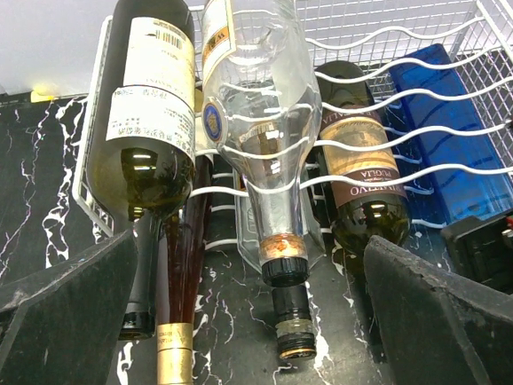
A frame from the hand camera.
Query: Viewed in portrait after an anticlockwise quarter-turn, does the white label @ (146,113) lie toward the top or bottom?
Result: bottom
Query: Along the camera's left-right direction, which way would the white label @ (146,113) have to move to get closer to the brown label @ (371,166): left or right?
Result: right
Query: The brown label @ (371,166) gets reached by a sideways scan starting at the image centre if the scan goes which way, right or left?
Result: right
